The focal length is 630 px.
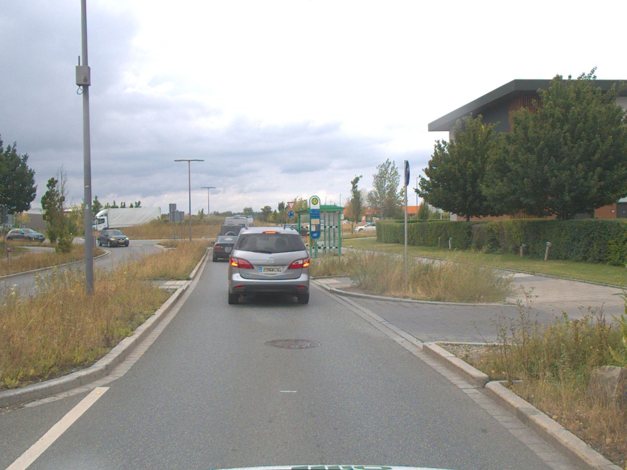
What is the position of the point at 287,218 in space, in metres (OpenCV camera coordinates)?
(-2.29, -1.37, 56.50)

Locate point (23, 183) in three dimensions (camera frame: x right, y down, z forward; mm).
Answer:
(-22731, -3888, 49417)

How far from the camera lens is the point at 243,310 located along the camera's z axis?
12.4m

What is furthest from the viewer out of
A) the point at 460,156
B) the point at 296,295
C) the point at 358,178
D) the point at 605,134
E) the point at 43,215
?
the point at 358,178

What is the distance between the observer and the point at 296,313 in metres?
12.0

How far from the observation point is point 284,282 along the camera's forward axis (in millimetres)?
12622

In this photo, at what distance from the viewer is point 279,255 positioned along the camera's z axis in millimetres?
12678

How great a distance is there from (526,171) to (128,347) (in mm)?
17774

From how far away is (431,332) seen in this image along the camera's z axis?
30.9 feet

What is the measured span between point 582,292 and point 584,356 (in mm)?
6858

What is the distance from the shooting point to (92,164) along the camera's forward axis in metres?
12.2

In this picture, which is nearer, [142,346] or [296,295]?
[142,346]

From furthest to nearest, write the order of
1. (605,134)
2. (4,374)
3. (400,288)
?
(605,134) → (400,288) → (4,374)

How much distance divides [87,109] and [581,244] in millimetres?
16638

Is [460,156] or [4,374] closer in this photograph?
[4,374]

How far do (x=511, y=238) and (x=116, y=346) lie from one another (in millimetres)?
22417

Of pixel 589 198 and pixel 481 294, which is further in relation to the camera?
pixel 589 198

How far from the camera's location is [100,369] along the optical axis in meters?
6.42

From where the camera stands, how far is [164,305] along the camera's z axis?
12.2 m

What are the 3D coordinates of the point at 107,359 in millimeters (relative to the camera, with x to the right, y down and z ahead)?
(-2288, 1320, 7033)

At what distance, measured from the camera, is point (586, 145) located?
21.6 metres

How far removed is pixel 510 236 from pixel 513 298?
15.1 metres

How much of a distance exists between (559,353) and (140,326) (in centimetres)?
585
